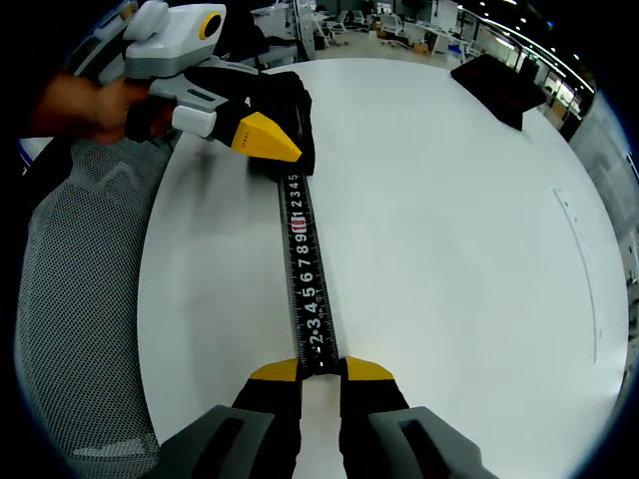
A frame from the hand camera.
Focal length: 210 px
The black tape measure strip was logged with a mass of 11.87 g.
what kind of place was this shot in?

An open office or lab

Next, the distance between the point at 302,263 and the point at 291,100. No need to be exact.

The distance is about 5in.

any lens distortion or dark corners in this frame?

Yes, it has a wide fisheye look with dark corners.

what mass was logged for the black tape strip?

The logged mass is 11.87 g.

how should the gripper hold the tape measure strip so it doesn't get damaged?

Grip the end gently, don't kink it

